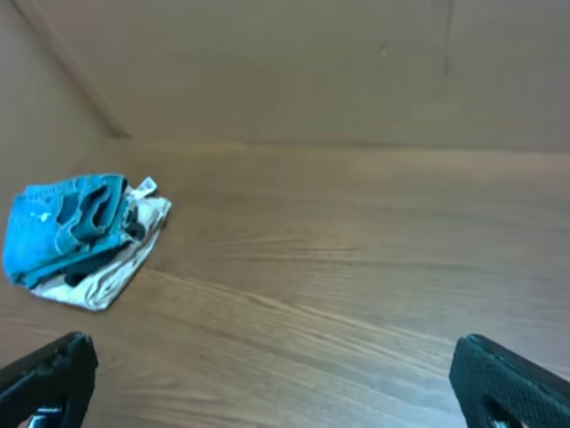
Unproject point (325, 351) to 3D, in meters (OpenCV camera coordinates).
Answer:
(0.057, 0.191, 0.539)

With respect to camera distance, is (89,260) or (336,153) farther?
(336,153)

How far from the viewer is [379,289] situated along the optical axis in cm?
57.7

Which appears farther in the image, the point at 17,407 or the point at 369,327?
the point at 369,327

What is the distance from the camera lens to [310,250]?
0.66 metres

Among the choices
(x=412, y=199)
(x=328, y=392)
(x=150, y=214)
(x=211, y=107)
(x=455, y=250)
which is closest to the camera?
(x=328, y=392)

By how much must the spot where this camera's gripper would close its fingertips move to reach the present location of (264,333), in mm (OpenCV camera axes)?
(-28, 146, 487)

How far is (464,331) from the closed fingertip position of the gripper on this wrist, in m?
0.49

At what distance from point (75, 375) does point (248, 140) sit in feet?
2.81

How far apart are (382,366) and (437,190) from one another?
317 millimetres

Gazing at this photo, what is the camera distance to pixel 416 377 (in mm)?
485

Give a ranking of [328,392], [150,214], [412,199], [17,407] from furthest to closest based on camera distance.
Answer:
[150,214], [412,199], [328,392], [17,407]

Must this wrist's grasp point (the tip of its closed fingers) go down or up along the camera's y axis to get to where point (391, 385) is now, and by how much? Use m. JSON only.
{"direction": "down", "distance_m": 0.181}

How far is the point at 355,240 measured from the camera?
2.118ft

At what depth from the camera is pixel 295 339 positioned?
0.56 meters

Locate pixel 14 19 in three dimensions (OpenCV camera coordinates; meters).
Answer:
(-0.630, -0.453, 0.869)

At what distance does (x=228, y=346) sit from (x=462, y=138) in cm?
54.5

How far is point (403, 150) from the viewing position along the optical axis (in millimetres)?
753

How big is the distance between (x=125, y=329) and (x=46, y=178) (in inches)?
22.81

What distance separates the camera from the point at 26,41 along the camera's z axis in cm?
90.0

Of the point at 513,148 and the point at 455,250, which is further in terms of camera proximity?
the point at 513,148

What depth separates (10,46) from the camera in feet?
2.86

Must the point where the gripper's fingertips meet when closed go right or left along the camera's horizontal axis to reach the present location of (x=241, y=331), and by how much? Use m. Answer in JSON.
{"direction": "left", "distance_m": 0.064}

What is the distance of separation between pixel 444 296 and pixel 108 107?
0.93m

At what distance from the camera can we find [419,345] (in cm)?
51.0

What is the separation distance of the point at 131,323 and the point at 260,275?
0.795ft

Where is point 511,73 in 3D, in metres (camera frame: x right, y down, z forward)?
(0.343, -0.214, 0.589)
